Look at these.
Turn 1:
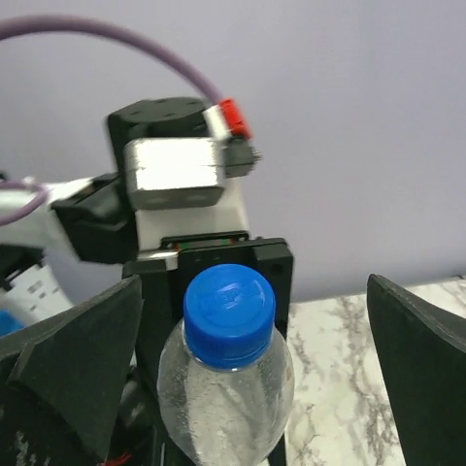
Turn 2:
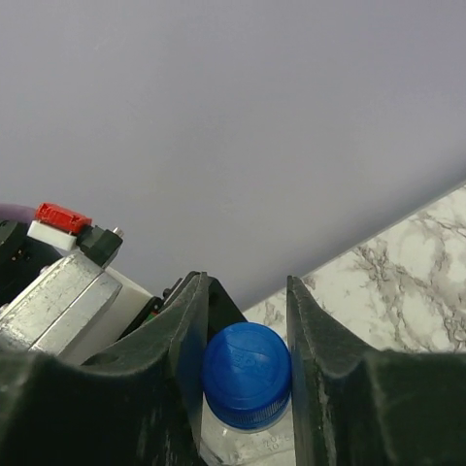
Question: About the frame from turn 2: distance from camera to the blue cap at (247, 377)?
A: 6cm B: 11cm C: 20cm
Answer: B: 11cm

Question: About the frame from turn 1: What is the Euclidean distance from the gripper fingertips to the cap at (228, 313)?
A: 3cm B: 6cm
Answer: A: 3cm

